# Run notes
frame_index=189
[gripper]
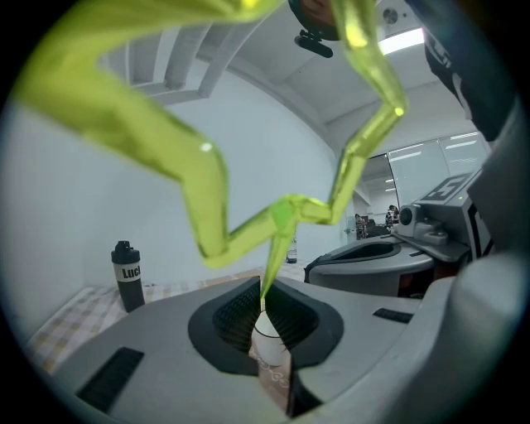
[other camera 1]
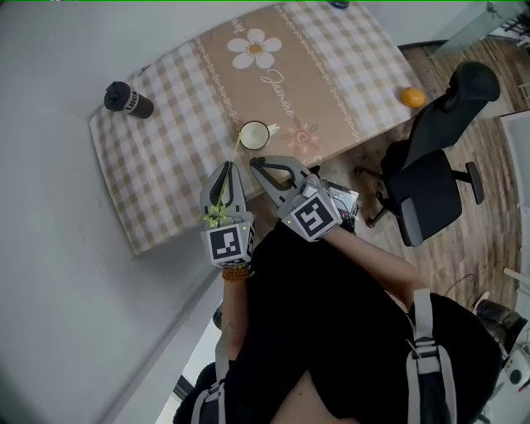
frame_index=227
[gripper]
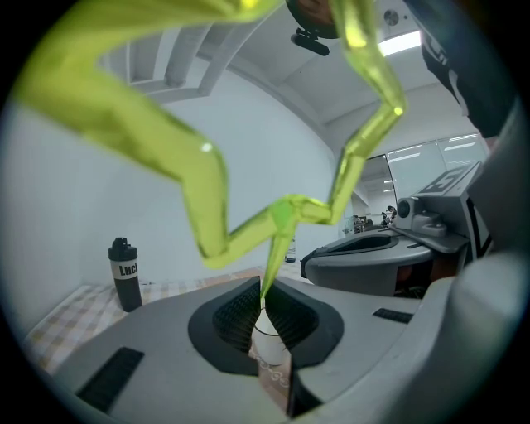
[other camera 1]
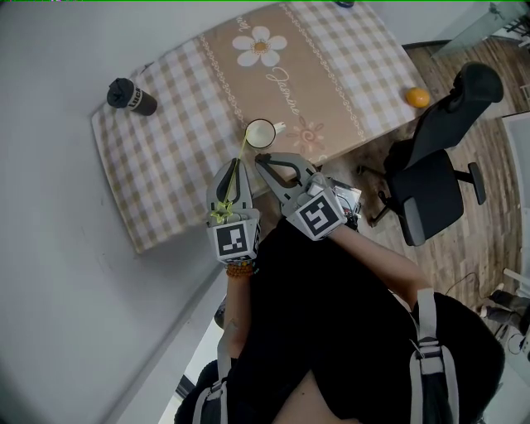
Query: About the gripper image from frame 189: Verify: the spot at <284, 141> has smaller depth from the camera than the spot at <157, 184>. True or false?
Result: false
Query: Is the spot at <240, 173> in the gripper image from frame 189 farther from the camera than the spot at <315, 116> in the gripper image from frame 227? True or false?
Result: false
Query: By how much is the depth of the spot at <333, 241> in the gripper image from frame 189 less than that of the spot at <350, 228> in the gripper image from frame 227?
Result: 20.7 in
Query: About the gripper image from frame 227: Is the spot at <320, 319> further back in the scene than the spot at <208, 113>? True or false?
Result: false
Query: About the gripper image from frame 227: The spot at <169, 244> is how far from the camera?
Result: 18.3 in
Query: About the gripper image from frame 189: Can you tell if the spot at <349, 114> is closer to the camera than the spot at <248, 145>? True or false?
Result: false
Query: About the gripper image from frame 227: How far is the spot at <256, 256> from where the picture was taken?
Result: 29.5 in
